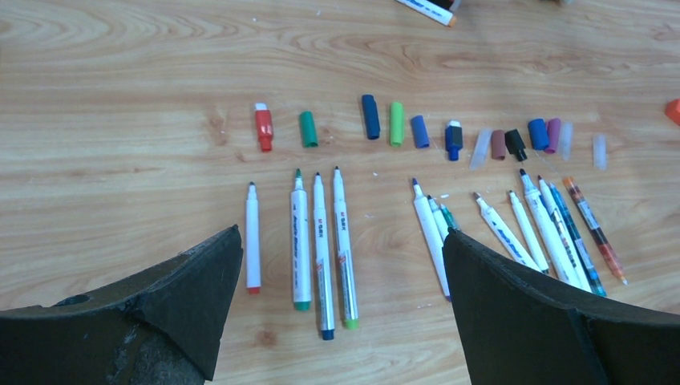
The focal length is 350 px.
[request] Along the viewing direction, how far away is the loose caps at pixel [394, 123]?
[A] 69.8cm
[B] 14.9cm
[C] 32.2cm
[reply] C
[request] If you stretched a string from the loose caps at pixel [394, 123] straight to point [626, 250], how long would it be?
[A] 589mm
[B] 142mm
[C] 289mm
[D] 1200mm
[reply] C
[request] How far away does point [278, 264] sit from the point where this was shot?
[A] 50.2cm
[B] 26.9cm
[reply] B
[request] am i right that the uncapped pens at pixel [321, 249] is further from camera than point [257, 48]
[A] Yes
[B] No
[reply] B
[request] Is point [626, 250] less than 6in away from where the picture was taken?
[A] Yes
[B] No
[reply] B
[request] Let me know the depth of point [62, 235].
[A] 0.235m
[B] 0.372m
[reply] A
